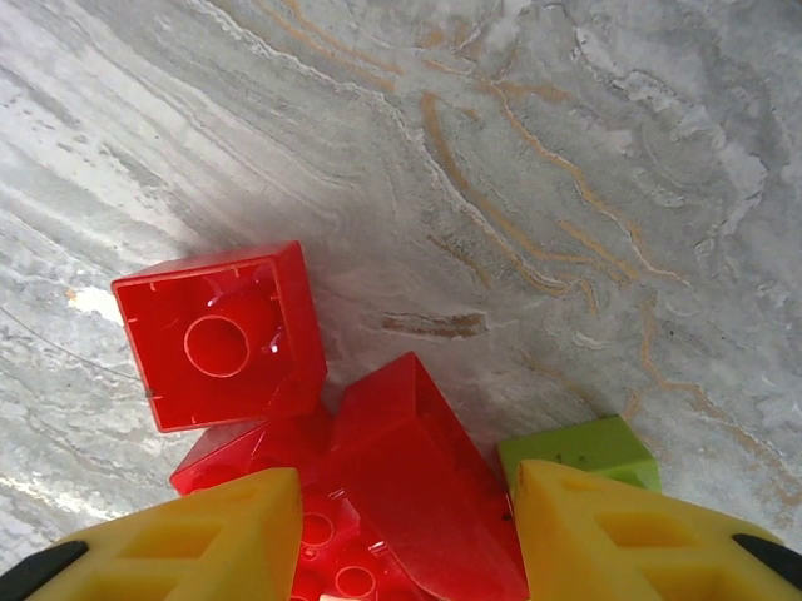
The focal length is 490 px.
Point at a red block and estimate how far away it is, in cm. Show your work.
Location: (221, 326)
Opposite edges: (134, 354), (317, 325)
Size in pixels = sqrt((317 - 134)^2 + (354 - 325)^2) = 185 px
Real size: about 3.5 cm
Depth = focal length * real size / size in pixels = 490 * 3.5 / 185 = 9.3 cm
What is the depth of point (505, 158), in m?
0.10
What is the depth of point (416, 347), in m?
0.12
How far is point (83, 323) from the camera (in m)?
0.12
